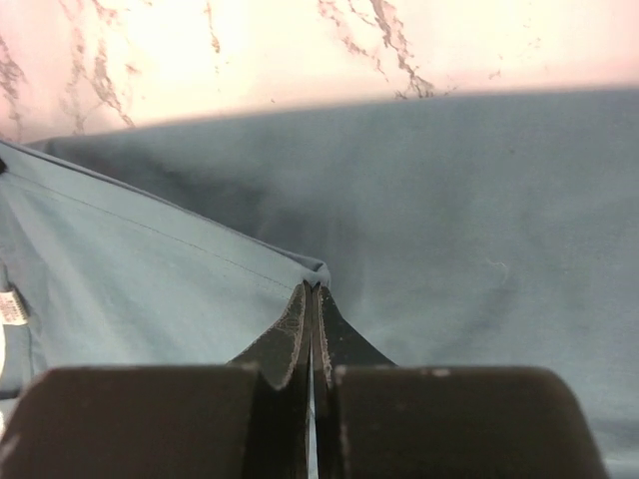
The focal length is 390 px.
Is the gripper to the left or right of the white label at pixel 16,313 in the image?
right
Would carrying the blue-grey cloth at pixel 471,222 to the white label at pixel 16,313 move it farther from the camera or closer to the camera?
farther
would sliding the blue-grey cloth at pixel 471,222 to the right take it further from the gripper?
yes
